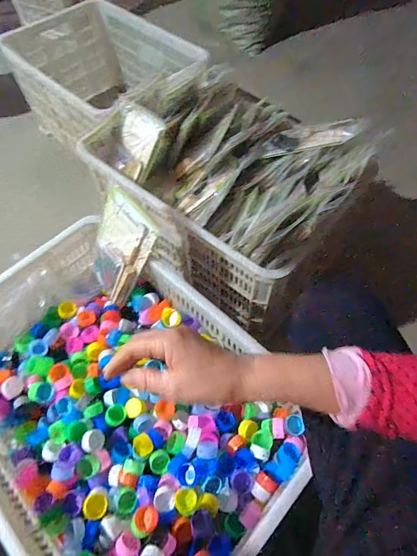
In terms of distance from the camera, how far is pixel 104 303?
0.733m

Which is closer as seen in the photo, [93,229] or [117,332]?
[117,332]

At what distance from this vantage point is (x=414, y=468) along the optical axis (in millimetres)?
387

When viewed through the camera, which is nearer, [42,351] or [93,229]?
[42,351]

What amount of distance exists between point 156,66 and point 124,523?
1.358 meters

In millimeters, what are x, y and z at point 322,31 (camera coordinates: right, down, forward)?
(439, -946, 1346)

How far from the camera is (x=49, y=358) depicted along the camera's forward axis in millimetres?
646

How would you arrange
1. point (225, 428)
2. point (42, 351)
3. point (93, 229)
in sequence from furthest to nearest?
point (93, 229)
point (42, 351)
point (225, 428)

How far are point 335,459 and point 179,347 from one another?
0.942 ft

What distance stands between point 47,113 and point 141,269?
0.826 m

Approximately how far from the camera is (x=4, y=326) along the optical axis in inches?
25.48

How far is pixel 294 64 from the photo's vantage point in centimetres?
151.7

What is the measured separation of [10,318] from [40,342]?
0.071m

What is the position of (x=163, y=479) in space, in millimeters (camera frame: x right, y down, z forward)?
(-71, 316, 549)

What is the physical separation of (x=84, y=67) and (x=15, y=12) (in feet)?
1.705

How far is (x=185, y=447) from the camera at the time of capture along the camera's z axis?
22.48 inches

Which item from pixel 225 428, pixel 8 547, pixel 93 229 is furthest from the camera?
pixel 93 229

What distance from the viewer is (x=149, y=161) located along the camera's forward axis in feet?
2.631

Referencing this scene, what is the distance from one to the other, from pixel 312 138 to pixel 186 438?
2.121 feet

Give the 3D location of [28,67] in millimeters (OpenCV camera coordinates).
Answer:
(-515, -603, 1003)

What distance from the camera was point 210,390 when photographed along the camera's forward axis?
0.302 meters

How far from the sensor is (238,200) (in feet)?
2.387
